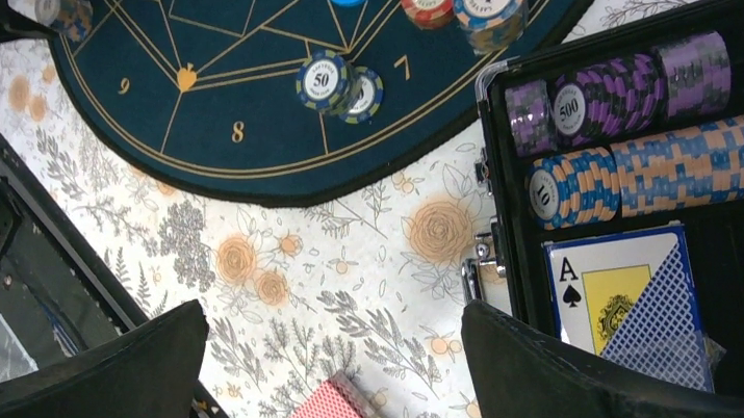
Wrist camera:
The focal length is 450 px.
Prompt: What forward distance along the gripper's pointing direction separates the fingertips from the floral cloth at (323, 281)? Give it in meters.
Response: About 0.123 meters

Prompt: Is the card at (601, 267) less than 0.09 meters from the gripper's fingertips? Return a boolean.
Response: False

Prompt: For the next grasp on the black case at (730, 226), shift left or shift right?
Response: Right

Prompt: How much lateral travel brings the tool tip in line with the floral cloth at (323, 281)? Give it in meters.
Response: Left: 0.009 meters

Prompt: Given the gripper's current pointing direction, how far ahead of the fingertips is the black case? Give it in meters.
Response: About 0.071 meters

